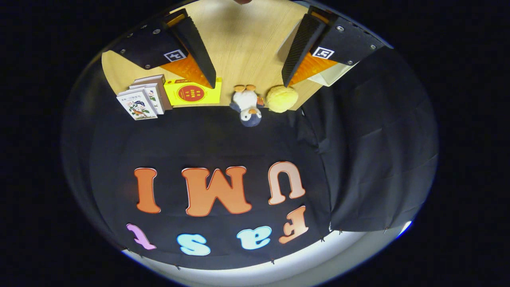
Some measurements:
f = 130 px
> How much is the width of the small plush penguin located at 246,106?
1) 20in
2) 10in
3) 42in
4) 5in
4
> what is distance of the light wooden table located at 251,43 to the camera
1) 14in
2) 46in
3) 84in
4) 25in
1
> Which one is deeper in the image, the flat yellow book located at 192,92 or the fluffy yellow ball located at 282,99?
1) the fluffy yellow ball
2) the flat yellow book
1
